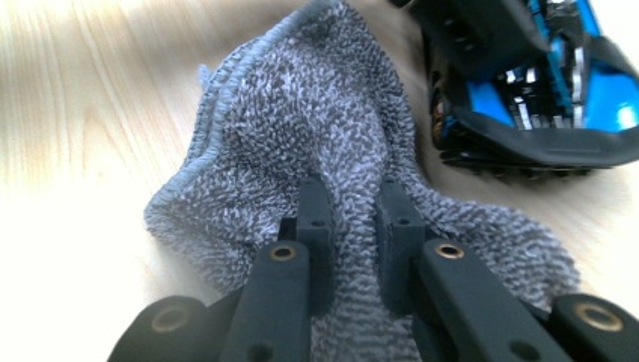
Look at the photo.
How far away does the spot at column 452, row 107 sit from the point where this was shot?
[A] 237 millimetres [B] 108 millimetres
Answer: B
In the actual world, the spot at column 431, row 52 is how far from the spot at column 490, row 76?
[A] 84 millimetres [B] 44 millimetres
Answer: B
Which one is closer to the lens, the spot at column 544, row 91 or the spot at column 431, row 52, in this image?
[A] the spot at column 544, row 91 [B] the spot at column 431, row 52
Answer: A
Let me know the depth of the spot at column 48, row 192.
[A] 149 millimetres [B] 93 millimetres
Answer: A
